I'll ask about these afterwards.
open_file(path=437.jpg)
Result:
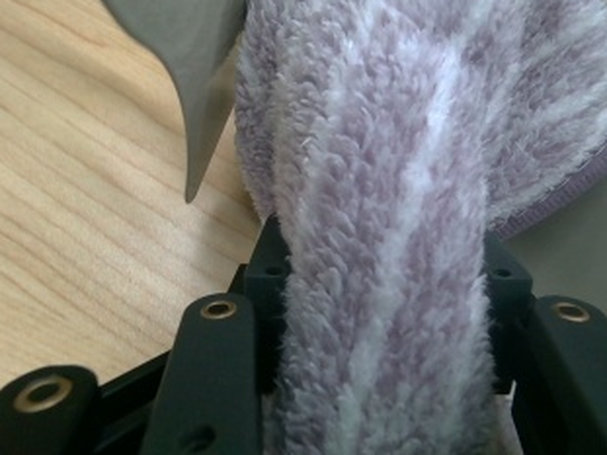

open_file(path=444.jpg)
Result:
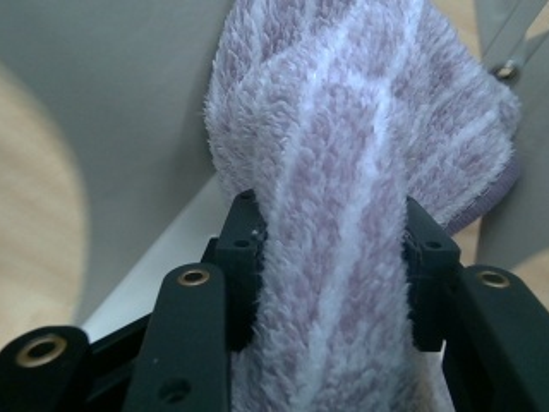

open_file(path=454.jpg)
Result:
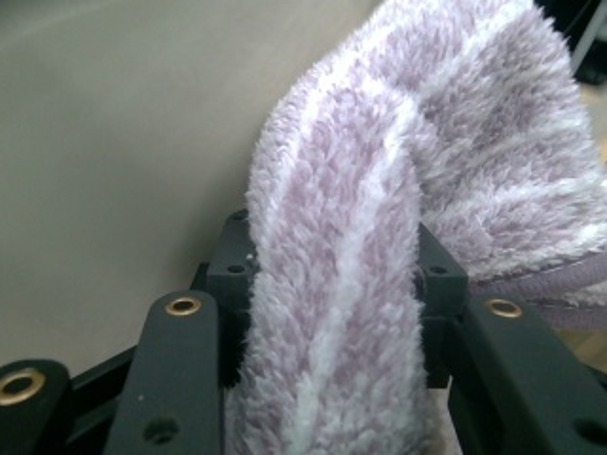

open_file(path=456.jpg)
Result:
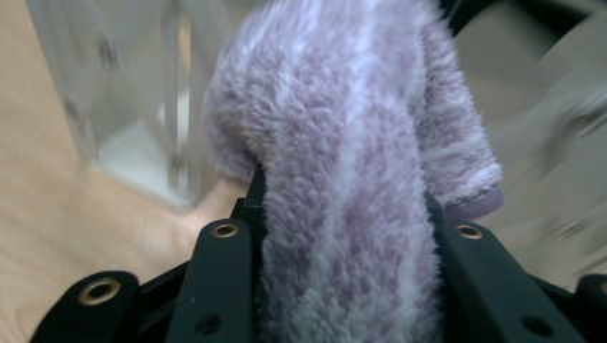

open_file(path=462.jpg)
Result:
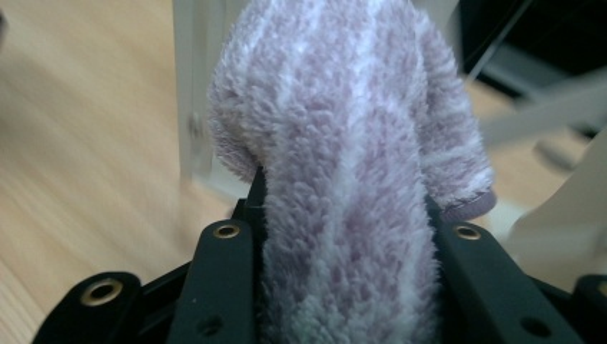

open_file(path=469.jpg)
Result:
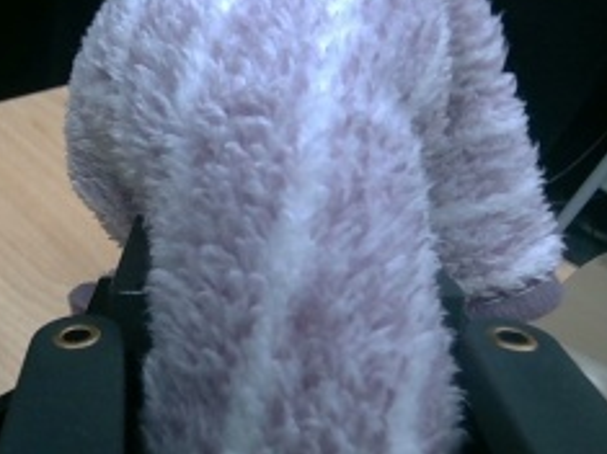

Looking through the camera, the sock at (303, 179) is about 69 mm away.
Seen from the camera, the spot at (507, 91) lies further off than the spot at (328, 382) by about 44 mm.
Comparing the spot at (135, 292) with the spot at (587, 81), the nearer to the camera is the spot at (135, 292).
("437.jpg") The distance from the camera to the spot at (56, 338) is 108 mm.
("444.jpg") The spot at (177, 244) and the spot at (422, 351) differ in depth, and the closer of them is the spot at (422, 351).
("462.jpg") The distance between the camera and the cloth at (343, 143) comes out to 69 mm.
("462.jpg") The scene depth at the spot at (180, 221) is 164 mm.
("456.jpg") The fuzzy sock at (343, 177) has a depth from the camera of 68 mm.
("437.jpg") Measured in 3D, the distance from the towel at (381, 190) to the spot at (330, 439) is 39 mm.
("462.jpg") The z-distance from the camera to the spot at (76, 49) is 232 mm.
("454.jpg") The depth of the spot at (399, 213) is 72 mm.
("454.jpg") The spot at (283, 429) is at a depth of 64 mm.
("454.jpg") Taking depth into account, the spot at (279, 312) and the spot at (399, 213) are 26 mm apart.
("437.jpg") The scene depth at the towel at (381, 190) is 67 mm.
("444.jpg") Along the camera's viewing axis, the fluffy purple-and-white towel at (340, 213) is 73 mm out.
